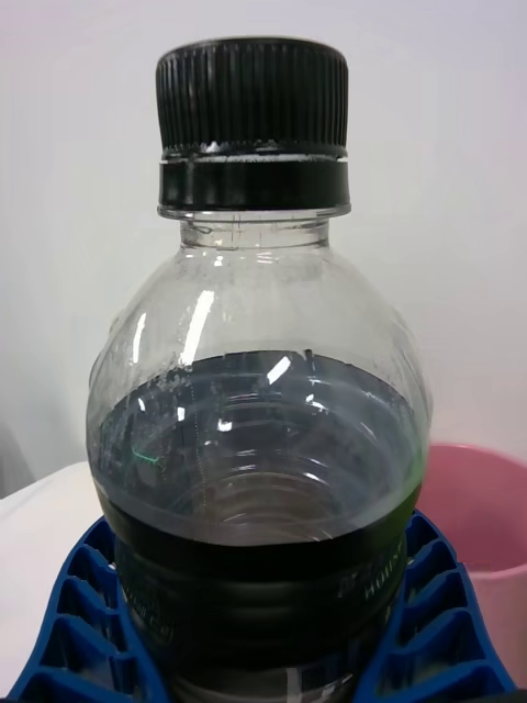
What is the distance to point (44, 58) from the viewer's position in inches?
24.61

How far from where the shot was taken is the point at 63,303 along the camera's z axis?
0.845m

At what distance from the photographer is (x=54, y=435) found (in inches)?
42.72

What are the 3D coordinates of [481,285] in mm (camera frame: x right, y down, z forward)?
(185, -58, 356)

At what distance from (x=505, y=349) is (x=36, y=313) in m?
0.892

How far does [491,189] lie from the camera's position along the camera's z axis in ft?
1.086

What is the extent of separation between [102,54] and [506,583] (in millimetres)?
708

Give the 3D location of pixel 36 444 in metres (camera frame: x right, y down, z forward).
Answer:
(-0.614, 0.247, 1.185)

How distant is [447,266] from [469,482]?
7.73 inches

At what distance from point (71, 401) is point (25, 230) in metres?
0.372

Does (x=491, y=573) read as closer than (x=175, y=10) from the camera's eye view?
Yes

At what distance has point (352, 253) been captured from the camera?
42.0cm

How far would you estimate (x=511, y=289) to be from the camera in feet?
1.124

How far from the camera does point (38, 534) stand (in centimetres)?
78.2

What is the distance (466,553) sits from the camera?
1.305 feet

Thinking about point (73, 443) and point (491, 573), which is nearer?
point (491, 573)

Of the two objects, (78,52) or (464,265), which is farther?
(78,52)

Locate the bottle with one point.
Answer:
(257,441)
